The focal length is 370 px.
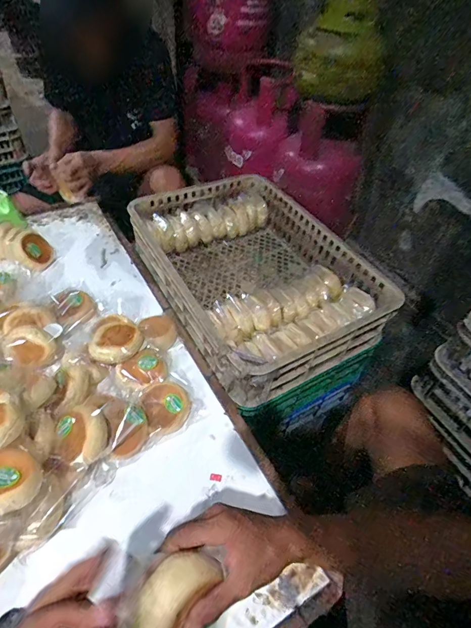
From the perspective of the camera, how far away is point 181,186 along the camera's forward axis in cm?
105.9

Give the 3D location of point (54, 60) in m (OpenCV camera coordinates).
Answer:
(-0.509, -0.711, 1.046)

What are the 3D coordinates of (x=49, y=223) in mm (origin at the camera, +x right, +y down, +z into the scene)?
(-549, -268, 1101)

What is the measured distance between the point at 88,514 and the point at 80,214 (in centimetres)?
86.1

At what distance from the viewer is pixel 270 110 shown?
105.8 centimetres

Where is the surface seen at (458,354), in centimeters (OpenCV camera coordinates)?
(47.1, 8.5, 78.7)

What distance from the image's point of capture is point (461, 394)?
81.9cm

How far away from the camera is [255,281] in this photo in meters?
0.949

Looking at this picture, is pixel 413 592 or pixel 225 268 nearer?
pixel 413 592

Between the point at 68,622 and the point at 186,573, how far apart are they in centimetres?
10.7

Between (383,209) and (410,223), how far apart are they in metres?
0.116

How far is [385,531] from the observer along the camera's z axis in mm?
543

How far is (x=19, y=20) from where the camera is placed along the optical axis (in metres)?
1.241

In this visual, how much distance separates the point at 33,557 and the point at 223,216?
833 millimetres

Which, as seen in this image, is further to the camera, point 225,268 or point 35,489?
point 225,268

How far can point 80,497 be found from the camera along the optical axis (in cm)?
60.1

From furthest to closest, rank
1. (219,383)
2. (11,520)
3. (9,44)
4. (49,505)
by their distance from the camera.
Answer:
(9,44)
(219,383)
(49,505)
(11,520)

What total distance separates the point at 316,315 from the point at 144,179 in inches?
24.59

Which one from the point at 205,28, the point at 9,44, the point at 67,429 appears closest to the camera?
the point at 67,429

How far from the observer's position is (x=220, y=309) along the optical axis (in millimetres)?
789

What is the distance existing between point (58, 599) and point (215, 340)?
437 millimetres

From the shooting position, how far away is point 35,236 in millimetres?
951

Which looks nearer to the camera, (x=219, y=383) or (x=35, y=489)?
(x=35, y=489)
